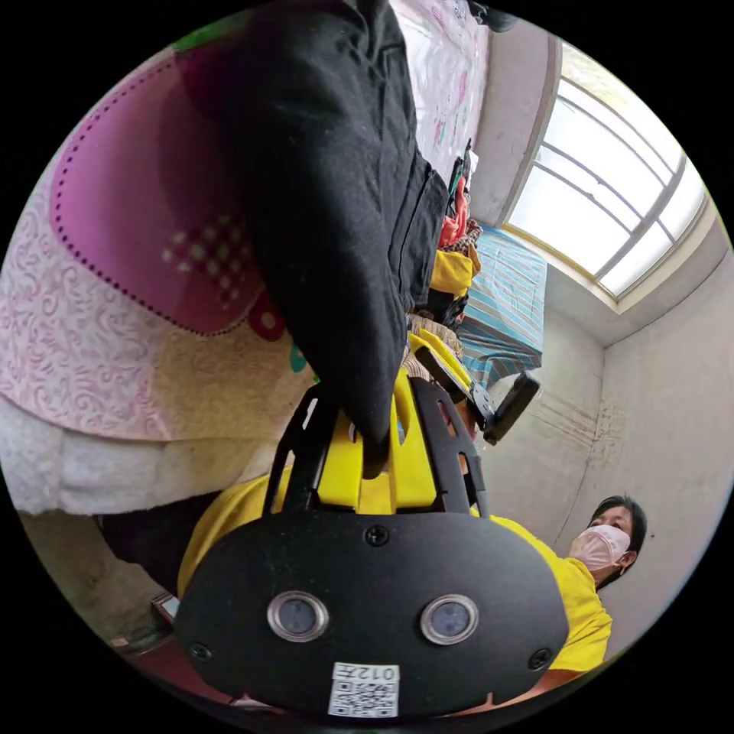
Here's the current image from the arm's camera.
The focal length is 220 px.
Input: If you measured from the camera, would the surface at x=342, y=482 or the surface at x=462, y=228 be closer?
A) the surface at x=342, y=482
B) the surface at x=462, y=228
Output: A
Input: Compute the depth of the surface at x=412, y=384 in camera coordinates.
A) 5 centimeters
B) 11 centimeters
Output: B
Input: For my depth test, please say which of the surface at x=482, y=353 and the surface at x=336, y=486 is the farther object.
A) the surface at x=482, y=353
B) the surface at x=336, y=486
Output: A
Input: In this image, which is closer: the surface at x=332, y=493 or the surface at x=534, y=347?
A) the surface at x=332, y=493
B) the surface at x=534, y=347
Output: A
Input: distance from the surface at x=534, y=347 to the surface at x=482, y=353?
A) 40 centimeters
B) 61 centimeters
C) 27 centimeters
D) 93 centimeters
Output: A
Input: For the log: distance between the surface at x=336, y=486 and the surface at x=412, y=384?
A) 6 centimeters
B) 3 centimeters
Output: A
